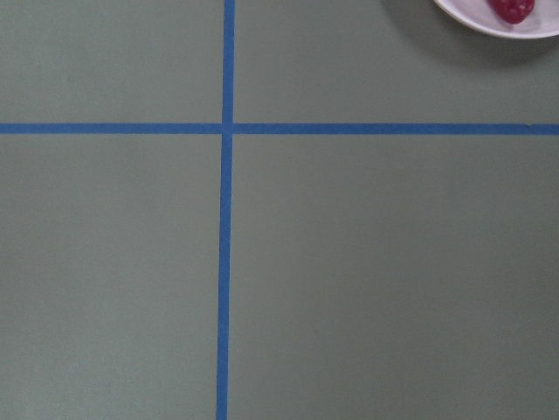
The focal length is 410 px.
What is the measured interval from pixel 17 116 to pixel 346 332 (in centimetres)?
34.8

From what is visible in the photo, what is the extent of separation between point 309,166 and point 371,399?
21.7 cm

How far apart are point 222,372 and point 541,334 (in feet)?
0.96

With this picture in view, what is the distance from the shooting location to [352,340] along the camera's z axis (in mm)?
365

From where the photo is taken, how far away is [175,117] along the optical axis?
0.36 metres

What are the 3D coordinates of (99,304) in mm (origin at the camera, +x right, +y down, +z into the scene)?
(-160, 82, 359)

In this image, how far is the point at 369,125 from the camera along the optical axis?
1.188 feet

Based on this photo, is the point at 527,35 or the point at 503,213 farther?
the point at 503,213

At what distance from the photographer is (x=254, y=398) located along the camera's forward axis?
14.33 inches

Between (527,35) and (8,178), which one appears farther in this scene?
(8,178)

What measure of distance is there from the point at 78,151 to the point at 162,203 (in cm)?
8.6

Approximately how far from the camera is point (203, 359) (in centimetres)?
36.2

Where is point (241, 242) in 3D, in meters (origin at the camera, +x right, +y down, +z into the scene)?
(-0.034, 0.028, 0.361)

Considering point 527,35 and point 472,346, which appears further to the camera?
point 472,346

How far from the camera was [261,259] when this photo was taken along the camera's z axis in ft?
1.19

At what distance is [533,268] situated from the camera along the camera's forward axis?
0.37 m

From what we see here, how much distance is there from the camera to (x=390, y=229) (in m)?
0.36

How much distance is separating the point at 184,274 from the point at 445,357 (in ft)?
0.81

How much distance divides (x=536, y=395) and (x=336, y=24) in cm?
38.3

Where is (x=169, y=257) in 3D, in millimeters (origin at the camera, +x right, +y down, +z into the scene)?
(-98, 41, 360)

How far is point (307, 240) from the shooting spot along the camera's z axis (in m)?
0.36
